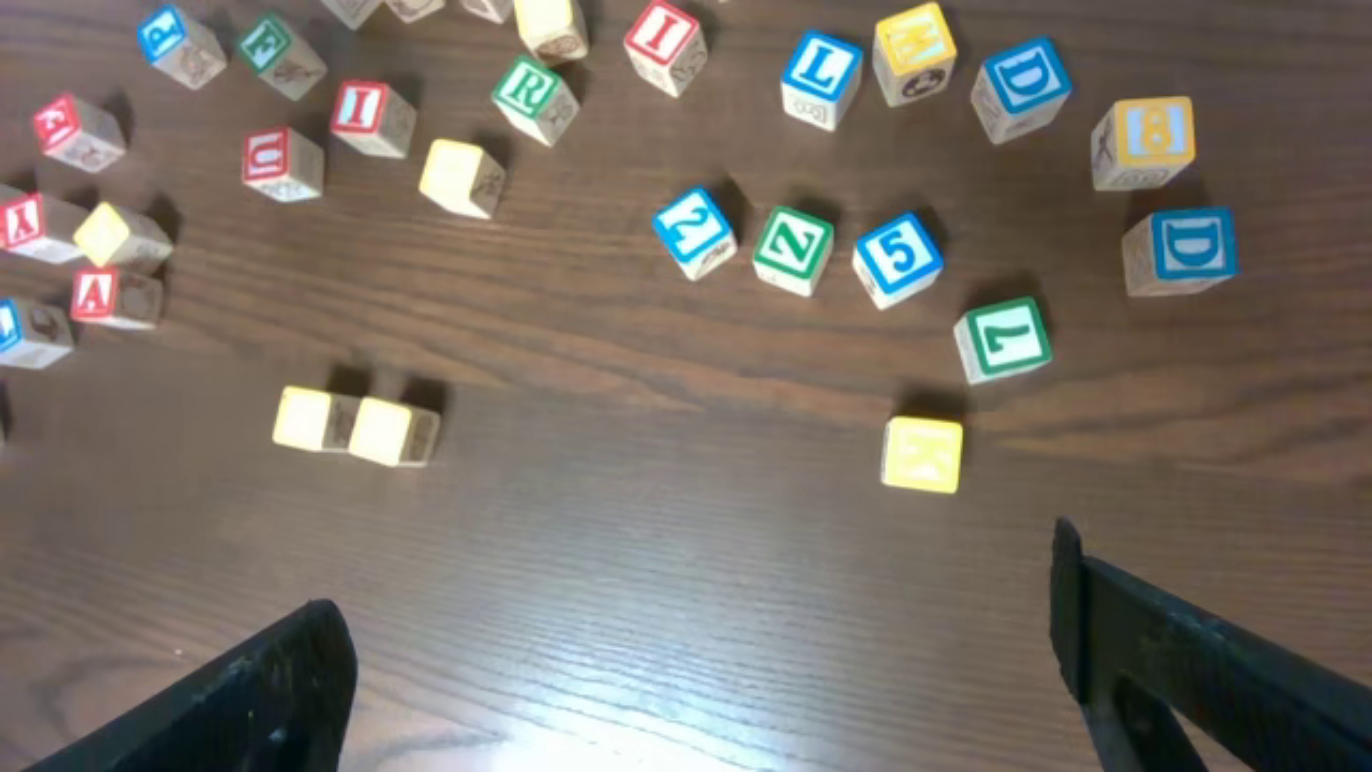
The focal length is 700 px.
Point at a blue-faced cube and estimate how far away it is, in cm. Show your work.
Position in the image: (822, 78)
Edges: (790, 64), (853, 96)
Apparent size = sqrt((853 - 790)**2 + (96 - 64)**2) = 71 px
Physical size ~ 3.5 cm
Depth = focal length * physical size / apparent size = 700 * 3.5 / 71 = 34.5 cm
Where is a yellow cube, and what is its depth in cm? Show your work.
Position in the image: (922, 459)
Edges: (884, 451), (958, 458)
Apparent size = sqrt((958 - 884)**2 + (458 - 451)**2) = 74 px
Physical size ~ 3.2 cm
Depth = focal length * physical size / apparent size = 700 * 3.2 / 74 = 30.3 cm
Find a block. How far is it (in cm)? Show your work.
Position in the image: (1145, 131)
Edges: (1139, 99), (1146, 187)
Apparent size = sqrt((1146 - 1139)**2 + (187 - 99)**2) = 88 px
Physical size ~ 3.9 cm
Depth = focal length * physical size / apparent size = 700 * 3.9 / 88 = 31.0 cm
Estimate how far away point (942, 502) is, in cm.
32.9
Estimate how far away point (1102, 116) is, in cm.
33.7
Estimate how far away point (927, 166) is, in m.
0.350
